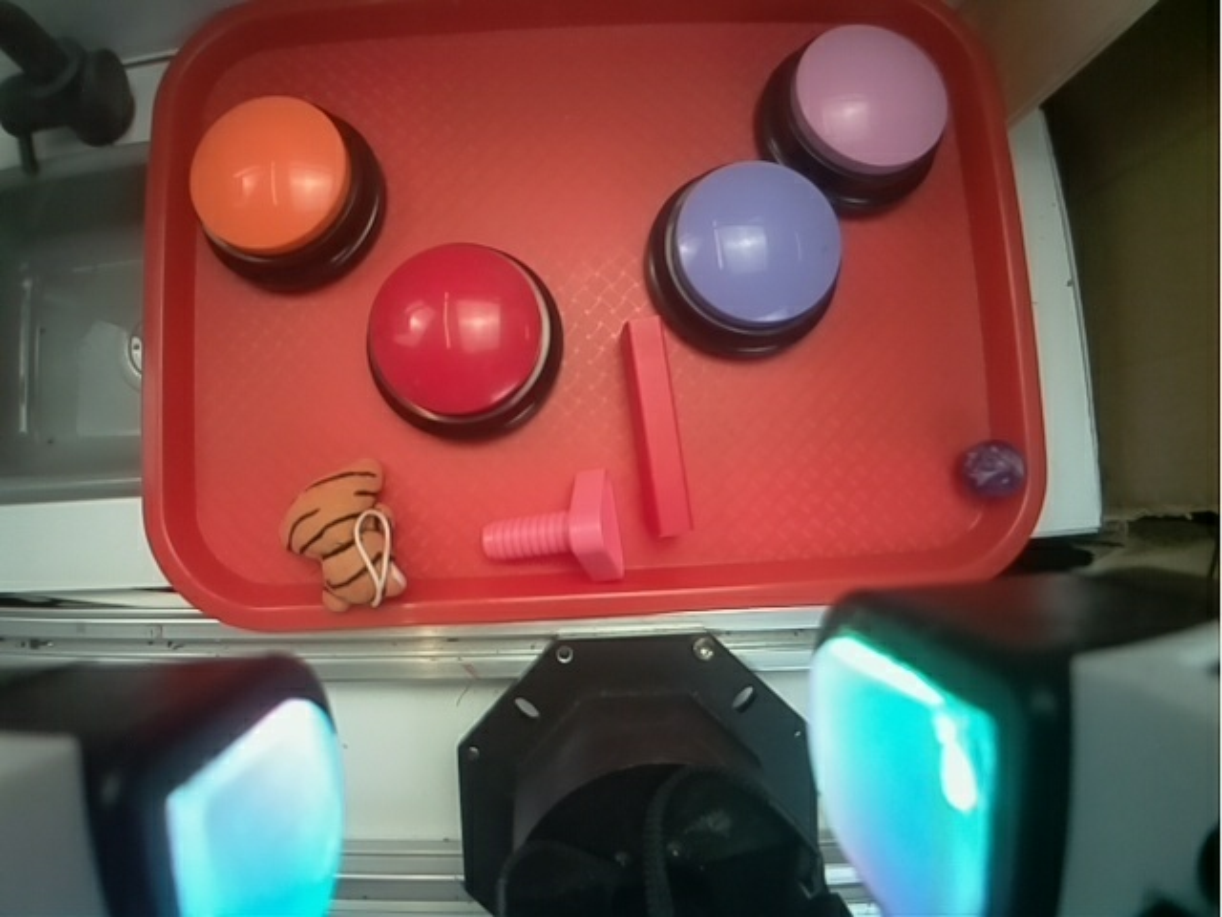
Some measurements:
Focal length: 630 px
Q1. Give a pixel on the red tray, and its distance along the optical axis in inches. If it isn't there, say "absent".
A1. column 554, row 134, 11.8 in

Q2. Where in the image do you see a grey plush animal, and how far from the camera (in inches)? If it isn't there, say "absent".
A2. absent

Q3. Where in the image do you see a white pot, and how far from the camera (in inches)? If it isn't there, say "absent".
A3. absent

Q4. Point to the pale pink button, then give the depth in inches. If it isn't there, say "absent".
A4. column 869, row 92, 10.5 in

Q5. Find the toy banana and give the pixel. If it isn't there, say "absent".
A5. absent

